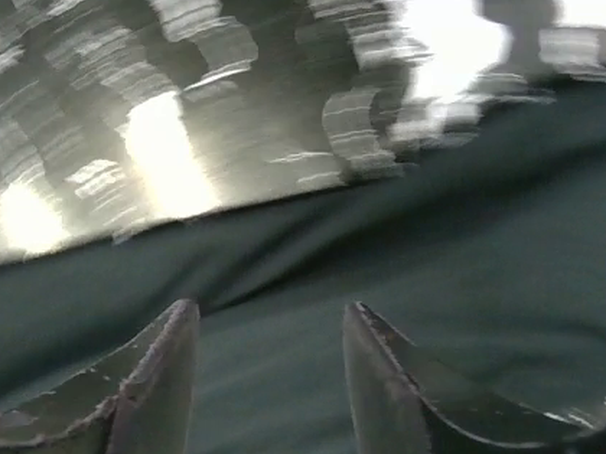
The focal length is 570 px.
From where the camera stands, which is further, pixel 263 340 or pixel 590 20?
pixel 263 340

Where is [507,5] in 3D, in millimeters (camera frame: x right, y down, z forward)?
(76, -83, 216)

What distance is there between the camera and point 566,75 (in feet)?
0.739

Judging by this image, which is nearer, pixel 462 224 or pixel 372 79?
pixel 372 79

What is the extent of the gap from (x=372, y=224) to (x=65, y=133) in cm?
14.3

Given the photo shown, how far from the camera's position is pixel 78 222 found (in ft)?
0.872

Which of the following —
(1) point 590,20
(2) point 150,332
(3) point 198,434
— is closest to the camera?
(2) point 150,332

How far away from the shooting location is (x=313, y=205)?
0.253 metres

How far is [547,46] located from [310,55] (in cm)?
9.1

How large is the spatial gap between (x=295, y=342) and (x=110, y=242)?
4.09 inches

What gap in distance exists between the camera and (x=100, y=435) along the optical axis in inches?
2.73

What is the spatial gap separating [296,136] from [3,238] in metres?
0.155

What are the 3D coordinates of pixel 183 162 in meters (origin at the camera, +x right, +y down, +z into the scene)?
(-0.053, -0.029, 0.250)

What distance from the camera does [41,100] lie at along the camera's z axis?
24.2cm

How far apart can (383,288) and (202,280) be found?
0.285 feet

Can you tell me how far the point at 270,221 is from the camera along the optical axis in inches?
10.17

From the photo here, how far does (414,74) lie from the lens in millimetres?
228

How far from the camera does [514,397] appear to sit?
289 millimetres

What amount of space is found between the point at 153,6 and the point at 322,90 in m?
0.075

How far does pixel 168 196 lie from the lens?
0.257 m

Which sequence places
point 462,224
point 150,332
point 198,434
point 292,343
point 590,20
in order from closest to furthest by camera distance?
point 150,332 < point 590,20 < point 462,224 < point 292,343 < point 198,434

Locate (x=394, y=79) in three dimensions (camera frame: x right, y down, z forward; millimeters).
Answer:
(36, -59, 230)

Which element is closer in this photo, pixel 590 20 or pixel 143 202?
pixel 590 20
